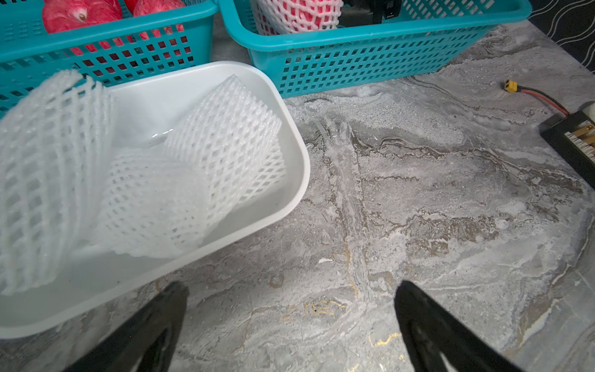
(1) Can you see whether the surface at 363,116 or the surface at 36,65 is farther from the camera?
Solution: surface at 363,116
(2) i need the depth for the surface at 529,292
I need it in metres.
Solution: 0.24
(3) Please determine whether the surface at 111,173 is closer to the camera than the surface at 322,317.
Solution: yes
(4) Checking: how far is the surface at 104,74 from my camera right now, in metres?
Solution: 0.20
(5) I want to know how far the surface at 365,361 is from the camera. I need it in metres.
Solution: 0.20
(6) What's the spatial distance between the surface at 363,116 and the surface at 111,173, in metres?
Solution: 0.28
